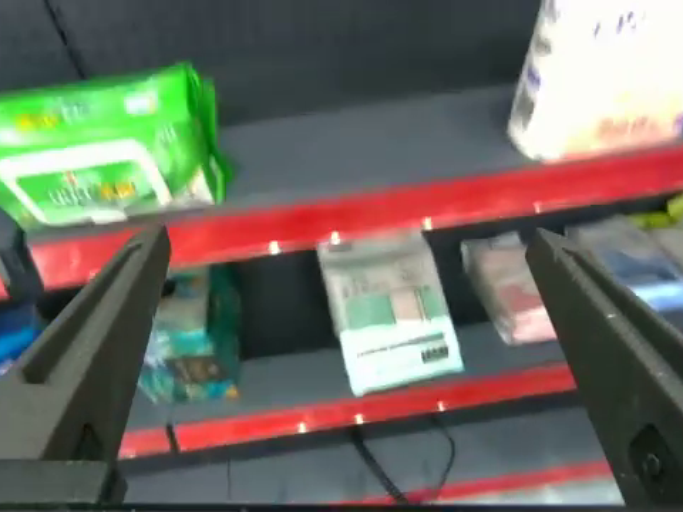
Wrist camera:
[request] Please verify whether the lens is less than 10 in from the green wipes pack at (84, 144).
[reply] No
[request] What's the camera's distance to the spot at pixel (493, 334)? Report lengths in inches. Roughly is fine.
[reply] 31 in
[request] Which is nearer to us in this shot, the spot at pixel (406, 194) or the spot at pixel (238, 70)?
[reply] The spot at pixel (406, 194)
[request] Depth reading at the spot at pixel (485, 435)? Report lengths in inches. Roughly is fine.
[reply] 43 in
